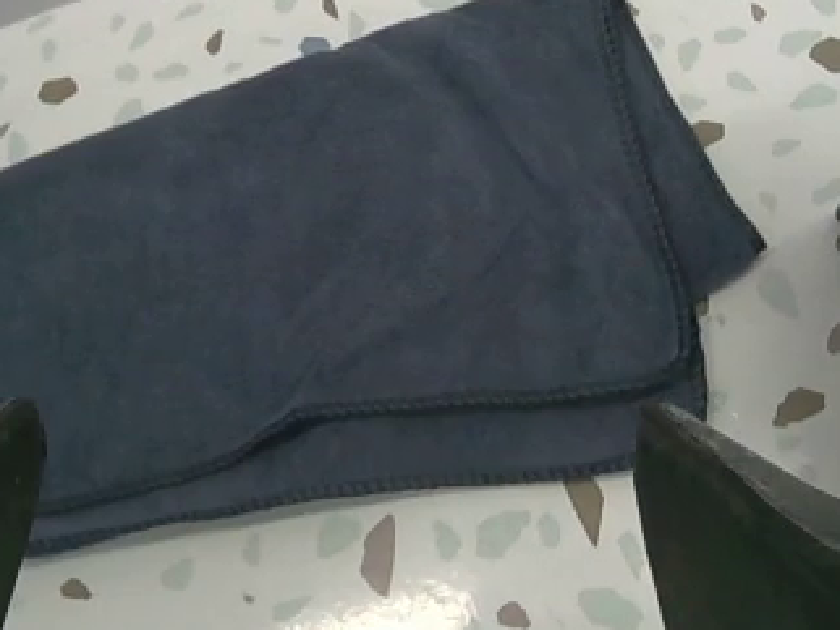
Q: How far ahead of the fingertips, along the gripper's axis, is the dark blue folded cloth near <323, 273> in meters? Format: JSON
A: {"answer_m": 0.173}
Q: how far sideways is the dark blue folded cloth near <323, 273> from the tool tip
(in meters) Format: JSON Positive means right.
A: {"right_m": -0.016}
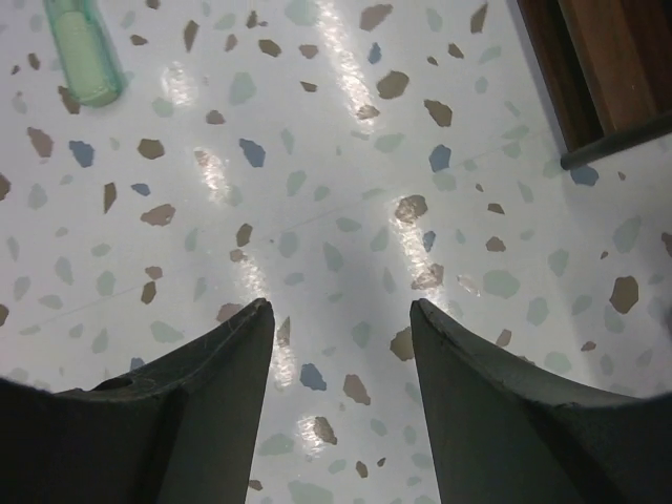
Q: How far ahead of the fingertips, along the gripper's axis, is the green eraser in meters? Format: JSON
A: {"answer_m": 0.157}
Q: how far sideways is the green eraser from the tool tip
(in meters) Format: JSON Count right as positive.
A: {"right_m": -0.145}
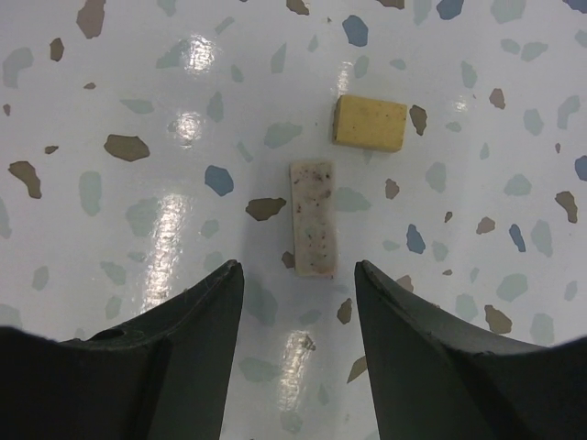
Q: How far ahead of the fingertips, along the gripper's axis, is the tan eraser near <370, 122> in meters? Format: JSON
A: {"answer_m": 0.063}
Q: how far sideways is the speckled pale eraser near <312, 218> from the tool tip
(in meters) Format: JSON Count right as positive.
A: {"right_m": 0.007}
